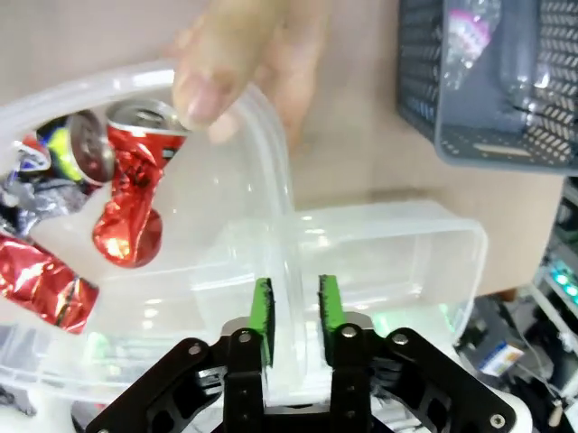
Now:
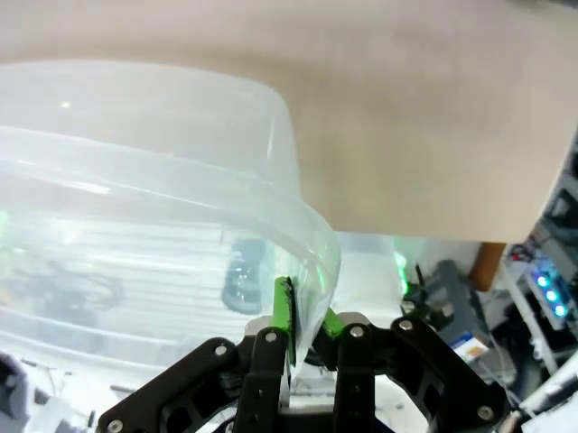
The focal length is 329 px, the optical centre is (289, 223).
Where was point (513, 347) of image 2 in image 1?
[547, 344]
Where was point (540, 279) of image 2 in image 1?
[559, 277]
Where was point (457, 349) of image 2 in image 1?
[495, 358]
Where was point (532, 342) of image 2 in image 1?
[559, 337]
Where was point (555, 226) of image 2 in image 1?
[563, 230]
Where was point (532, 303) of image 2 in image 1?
[555, 302]
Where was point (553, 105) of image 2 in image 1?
[538, 194]
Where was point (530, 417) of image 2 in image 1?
[571, 402]
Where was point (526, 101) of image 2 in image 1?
[519, 200]
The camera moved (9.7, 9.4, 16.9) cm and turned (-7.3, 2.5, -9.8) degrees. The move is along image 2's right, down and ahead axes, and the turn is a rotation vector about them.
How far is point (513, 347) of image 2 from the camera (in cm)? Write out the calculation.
In image 1: (547, 344)
Lens distortion: too large to triangulate
Estimated depth: about 175.4 cm
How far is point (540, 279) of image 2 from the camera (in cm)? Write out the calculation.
In image 1: (559, 277)
Lens distortion: too large to triangulate
Estimated depth: about 154.5 cm
